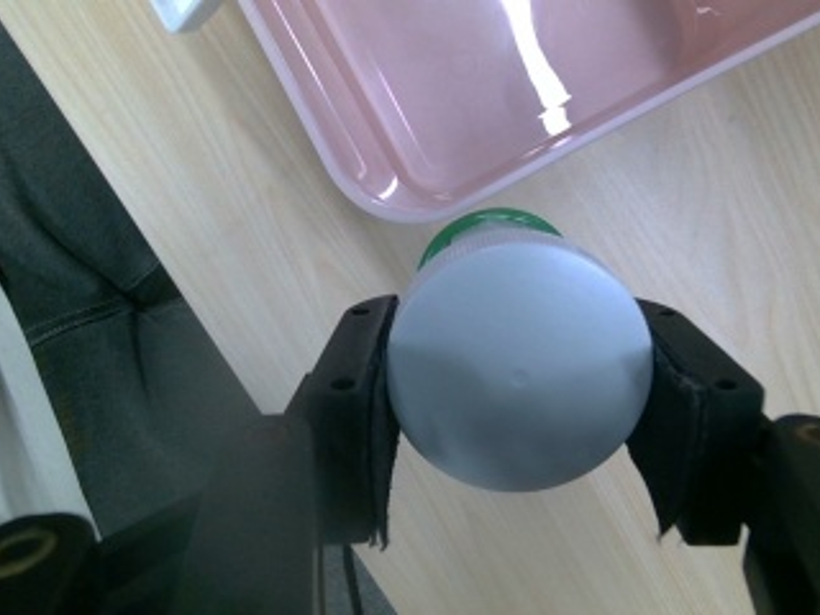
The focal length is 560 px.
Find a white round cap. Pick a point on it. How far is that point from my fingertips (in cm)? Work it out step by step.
Where the fingertips would meet: pixel (501, 339), depth ≈ 11.2 cm
White round cap: pixel (521, 342), depth ≈ 8.3 cm
Forward = object depth − fingertip depth = 8.3 − 11.2 = -2.9 cm
Right of the fingertips ≈ 0.1 cm
Down from the fingertips ≈ -0.1 cm
Straight-line distance = √(forward² + right² + down²) = √((-2.9)² + 0.1² + (-0.1)²) = 2.9 cm
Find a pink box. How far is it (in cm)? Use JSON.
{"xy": [449, 90], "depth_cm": 26.2}
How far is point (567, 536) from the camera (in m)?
0.314
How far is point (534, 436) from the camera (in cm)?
8.5
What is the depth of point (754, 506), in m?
0.073
